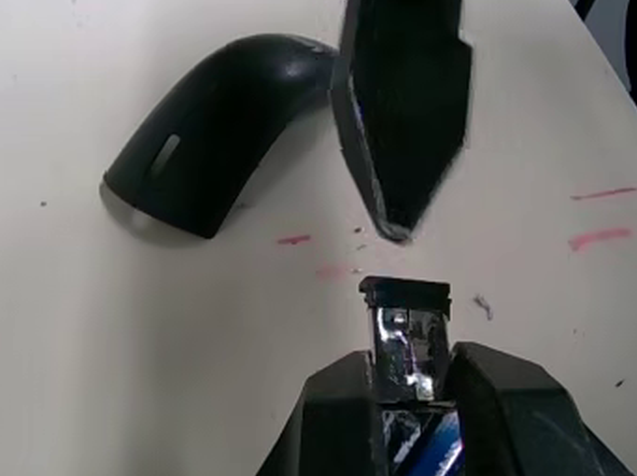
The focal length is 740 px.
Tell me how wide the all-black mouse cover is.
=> 0.042 metres
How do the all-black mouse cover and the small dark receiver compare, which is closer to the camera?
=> the small dark receiver
